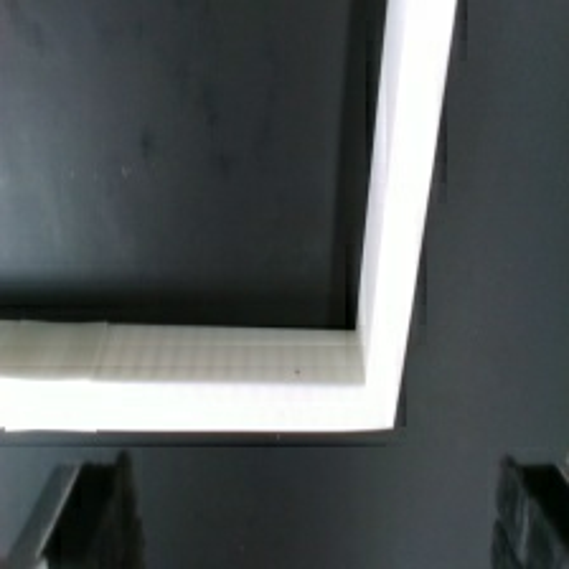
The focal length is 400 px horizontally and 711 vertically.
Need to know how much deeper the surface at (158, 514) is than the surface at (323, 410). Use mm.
61 mm
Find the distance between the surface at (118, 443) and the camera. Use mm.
269 mm
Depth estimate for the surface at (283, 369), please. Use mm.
228 mm
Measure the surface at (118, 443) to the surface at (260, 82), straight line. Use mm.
168 mm
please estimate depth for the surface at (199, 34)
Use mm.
193 mm
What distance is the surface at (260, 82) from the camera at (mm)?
201 mm
